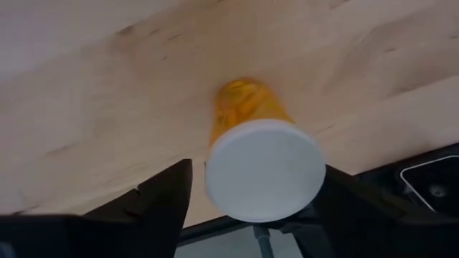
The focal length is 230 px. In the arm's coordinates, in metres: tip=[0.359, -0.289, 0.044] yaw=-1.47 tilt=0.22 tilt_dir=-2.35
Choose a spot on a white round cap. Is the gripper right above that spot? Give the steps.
White round cap: at (264, 168)
Going straight down, the gripper lands at: (252, 171)
Error right in the image ≈ 0.001 m
Error up in the image ≈ 0.016 m
Image right, in the arm's axes = (cos(yaw), sin(yaw)) = (cos(-1.47), sin(-1.47)) = (0.101, -0.995)
Image up, in the arm's axes = (-sin(yaw), cos(yaw)) = (0.995, 0.101)
Move = error right × image right + error up × image up = 0.001 × (0.101, -0.995) + 0.016 × (0.995, 0.101) = (0.016, 0.001) m
Target = tip + move = (0.359, -0.289) + (0.016, 0.001) = (0.375, -0.288) m
Length of the move = √(0.016² + 0.001²) = 0.016 m
Lined up (within 0.02 m)? 0.016 < 0.02, so yes
